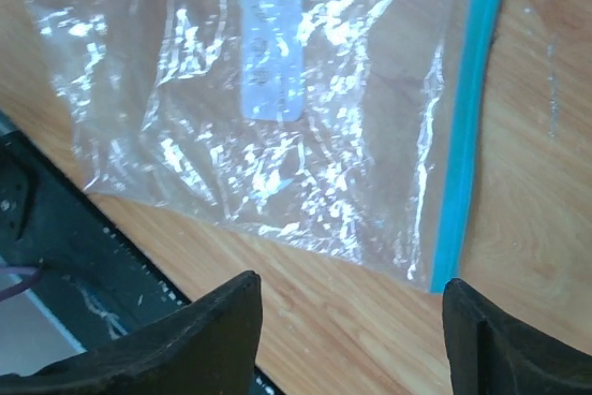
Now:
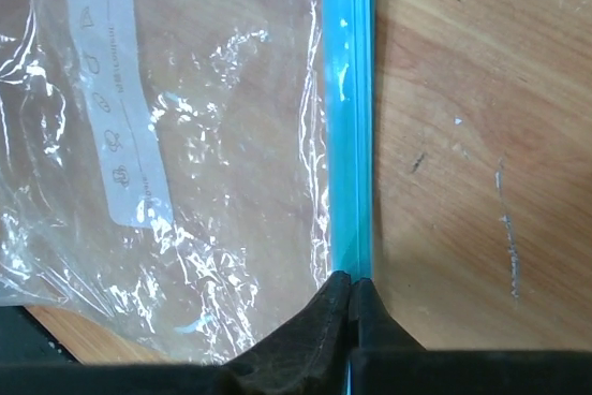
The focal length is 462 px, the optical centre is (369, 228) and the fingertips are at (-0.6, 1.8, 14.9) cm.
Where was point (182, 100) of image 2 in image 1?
[336, 10]
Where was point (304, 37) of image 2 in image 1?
out of view
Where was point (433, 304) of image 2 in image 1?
[491, 148]
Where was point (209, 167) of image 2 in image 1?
[344, 67]
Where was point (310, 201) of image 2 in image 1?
[424, 79]
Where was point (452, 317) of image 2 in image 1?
[503, 157]
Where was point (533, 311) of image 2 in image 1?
[563, 146]
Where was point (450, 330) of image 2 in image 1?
[500, 167]
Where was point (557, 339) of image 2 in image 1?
[577, 167]
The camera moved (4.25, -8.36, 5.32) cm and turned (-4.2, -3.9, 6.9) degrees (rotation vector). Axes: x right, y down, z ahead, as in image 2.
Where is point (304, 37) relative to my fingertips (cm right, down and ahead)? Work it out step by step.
In image 1: out of view, so can't triangulate
Estimated depth: about 14.2 cm
Right of the camera = (x - centre x) * depth / focal length = (304 - 369) * 14.2 / 462 = -2.0 cm
Down from the camera = (y - centre y) * depth / focal length = (37 - 228) * 14.2 / 462 = -5.9 cm
From the fingertips = (right, down, depth) - fingertips = (-2.0, -5.9, 14.2) - (-0.6, 1.8, 14.9) = (-1.4, -7.7, -0.7) cm
Between the fingers? no
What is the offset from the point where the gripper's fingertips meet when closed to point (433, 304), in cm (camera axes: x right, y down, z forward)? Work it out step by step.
In image 1: (491, 148)
Lens distortion: small
Corrected for the turn = (491, 148) rotated by (4.2, 3.9, -6.9) degrees = (515, 94)
Parallax in y = 94 - 304 = -210 px
Pixels from centre = 94 - 228 = -134 px
Depth = (focal length * move down - pixels from centre * move ahead) / parallax = (462 * (-8.36) - (-134) * 5.32) / (-210) = (-3862.32 - (-712.88)) / (-210) = -3149.44 / (-210) = 15.0 cm
Right of the camera = (x - centre x) * depth / focal length = (433 - 369) * 15.0 / 462 = 2.1 cm
Down from the camera = (y - centre y) * depth / focal length = (304 - 228) * 15.0 / 462 = 2.5 cm
From the fingertips = (right, down, depth) - fingertips = (2.1, 2.5, 15.0) - (-0.6, 1.8, 14.9) = (2.7, 0.7, 0.1) cm
Between the fingers? maybe
